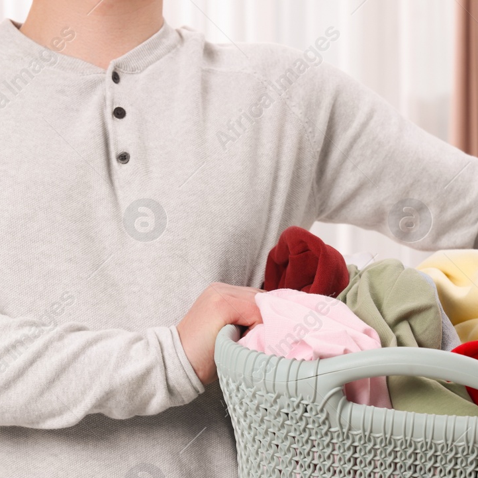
Weighing the point at column 104, row 40 against the olive green garment at column 405, row 326 for camera distance, the nearer is the olive green garment at column 405, row 326.
Taking depth into account, the olive green garment at column 405, row 326 and the pink garment at column 315, row 335 are 11.2 centimetres apart.
Measured from the camera, the pink garment at column 315, row 335 is 113.2 centimetres away.
From where the picture was taken, the point at column 475, row 443 is about 106.6 centimetres away.
Measured from the camera, the point at column 394, row 430 is 107.1 centimetres away.
